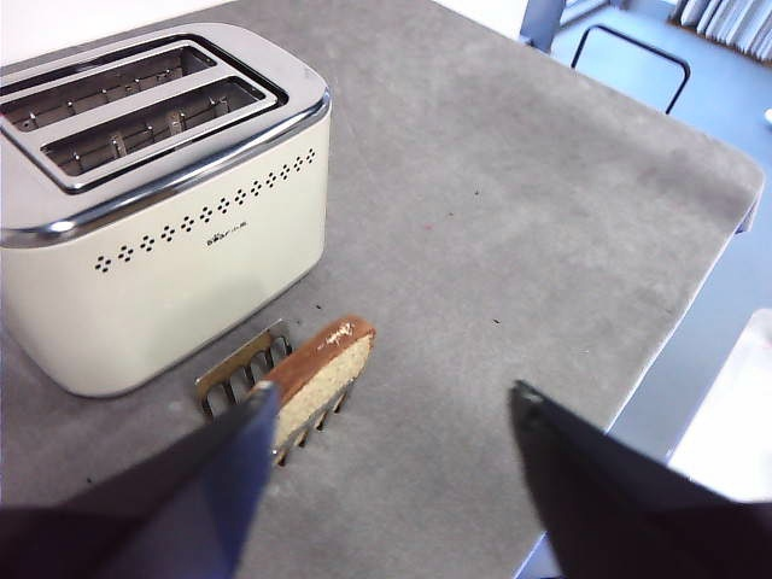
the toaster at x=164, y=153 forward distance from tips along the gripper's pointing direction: 9 in
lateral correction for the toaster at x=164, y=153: left
